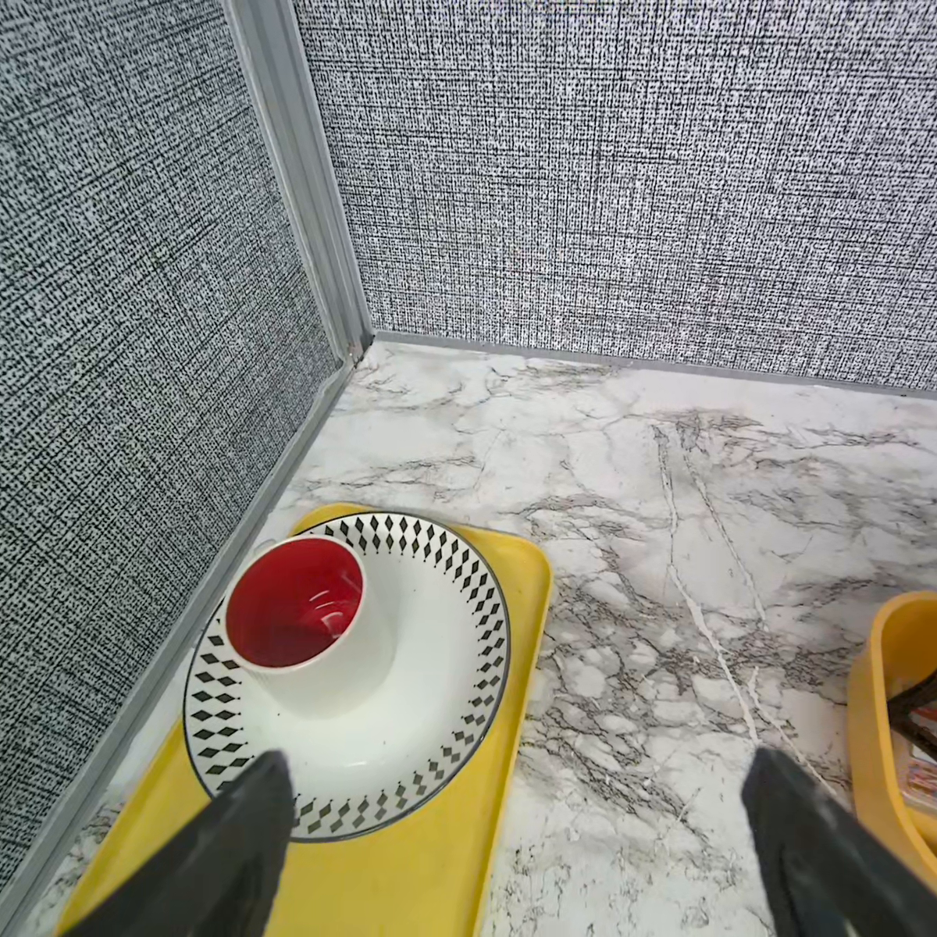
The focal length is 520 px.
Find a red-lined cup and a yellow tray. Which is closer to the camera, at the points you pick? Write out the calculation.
Red-lined cup: at (304, 622), depth: about 34.1 cm
Yellow tray: at (403, 880), depth: about 28.5 cm
Compare the depths: 28.5 < 34.1
Answer: yellow tray
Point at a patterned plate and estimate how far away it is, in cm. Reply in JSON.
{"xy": [372, 759], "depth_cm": 31.7}
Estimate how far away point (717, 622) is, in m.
0.376
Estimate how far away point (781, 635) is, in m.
0.369
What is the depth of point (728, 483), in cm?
45.5
